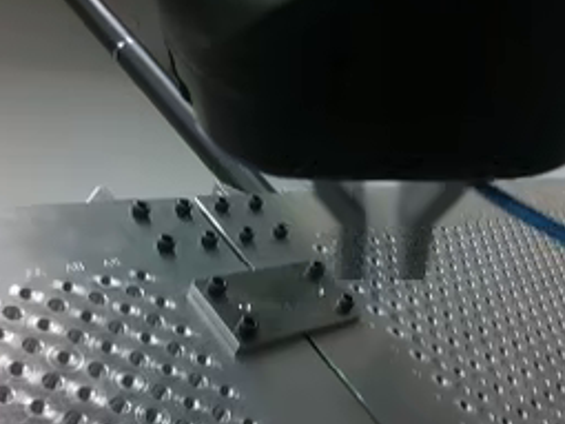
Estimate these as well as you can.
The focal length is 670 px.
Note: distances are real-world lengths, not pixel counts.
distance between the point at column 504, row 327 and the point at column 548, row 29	0.436 meters
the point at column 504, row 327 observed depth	0.476 meters
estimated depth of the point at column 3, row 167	1.503 meters
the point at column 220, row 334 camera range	0.344 meters
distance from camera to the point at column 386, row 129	0.082 meters
